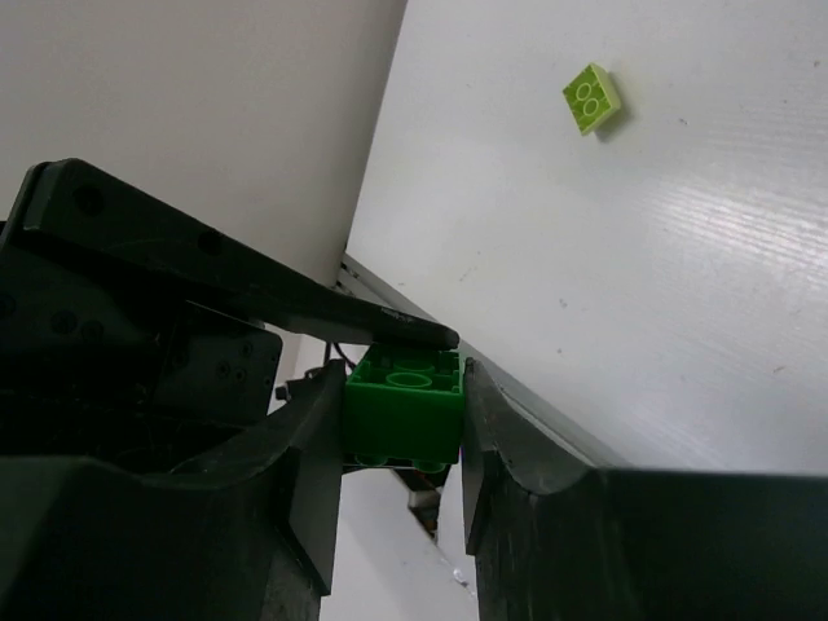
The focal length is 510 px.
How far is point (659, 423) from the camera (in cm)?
35.5
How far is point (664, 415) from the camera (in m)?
0.353
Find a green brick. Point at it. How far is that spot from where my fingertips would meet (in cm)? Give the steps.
Where the fingertips would meet: pixel (405, 372), depth ≈ 14.9 cm
Green brick: pixel (593, 100), depth ≈ 38.8 cm
Ahead = object depth − fingertip depth = 38.8 − 14.9 = 23.9 cm
Right of the fingertips ≈ 13.5 cm
Down from the fingertips ≈ -17.8 cm
Straight-line distance = √(ahead² + right² + down²) = √(23.9² + 13.5² + (-17.8)²) = 32.7 cm
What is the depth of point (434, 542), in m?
0.548
